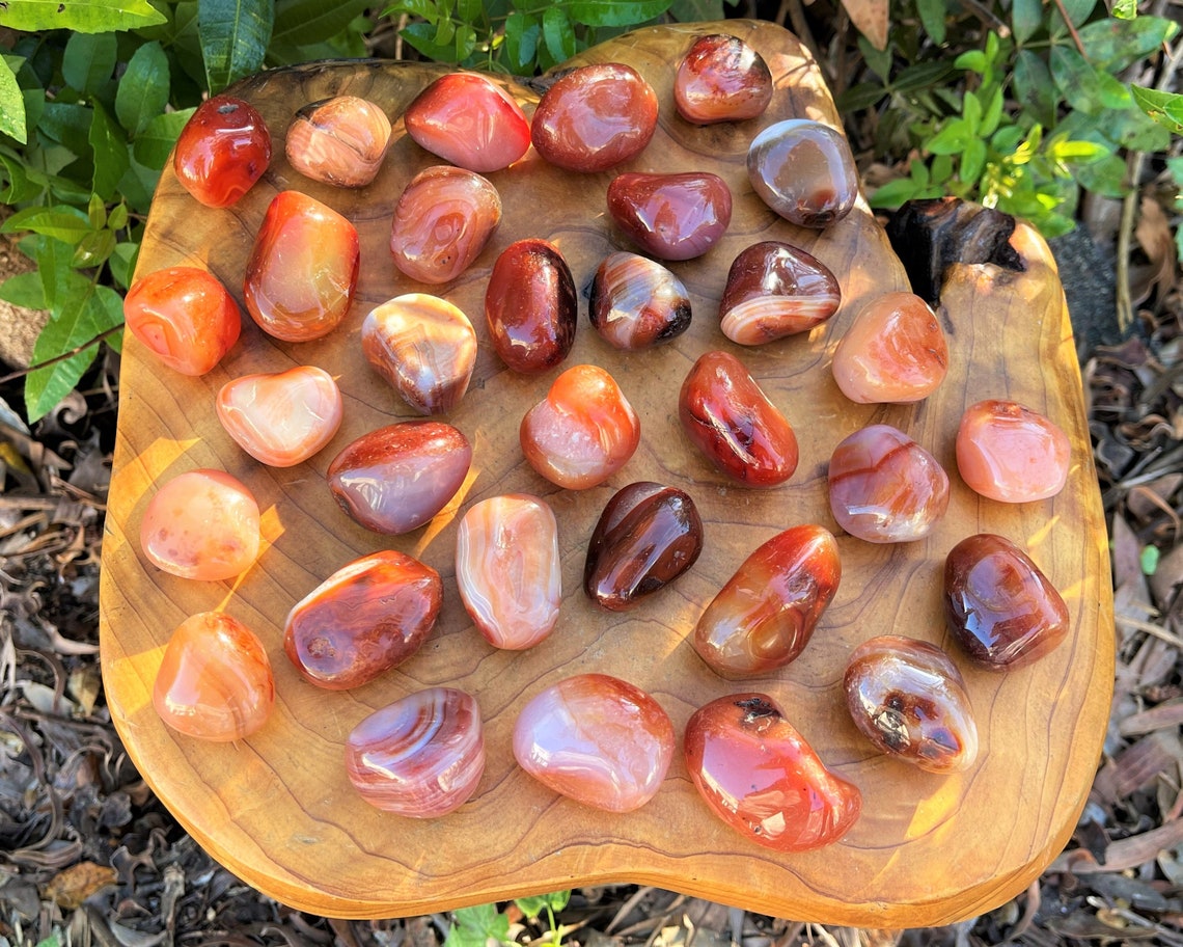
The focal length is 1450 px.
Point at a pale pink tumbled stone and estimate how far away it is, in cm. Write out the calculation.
Position in the image: (595, 741)
Edges: (517, 721), (669, 760)
Span in pixels = sqrt((669 - 517)^2 + (760 - 721)^2) = 157 px
True span ≈ 3.6 cm
Depth = focal length * true span / span in pixels = 1450 * 3.6 / 157 = 33.2 cm
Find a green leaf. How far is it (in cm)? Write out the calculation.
Position in the image: (143, 87)
Edges: (129, 134), (157, 43)
Span in pixels = sqrt((157 - 129)^2 + (134 - 43)^2) = 95 px
True span ≈ 2.5 cm
Depth = focal length * true span / span in pixels = 1450 * 2.5 / 95 = 38.2 cm
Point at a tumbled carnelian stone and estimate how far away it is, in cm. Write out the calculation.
Position in the image: (214, 679)
Edges: (205, 612), (221, 741)
Span in pixels = sqrt((221 - 205)^2 + (741 - 612)^2) = 130 px
True span ≈ 2.9 cm
Depth = focal length * true span / span in pixels = 1450 * 2.9 / 130 = 32.3 cm
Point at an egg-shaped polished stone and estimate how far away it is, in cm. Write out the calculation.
Position in the image: (766, 777)
Edges: (692, 715), (838, 838)
Span in pixels = sqrt((838 - 692)^2 + (838 - 715)^2) = 191 px
True span ≈ 4.3 cm
Depth = focal length * true span / span in pixels = 1450 * 4.3 / 191 = 32.6 cm
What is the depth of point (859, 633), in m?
0.356
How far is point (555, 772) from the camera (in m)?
0.328
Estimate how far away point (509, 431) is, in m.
0.373
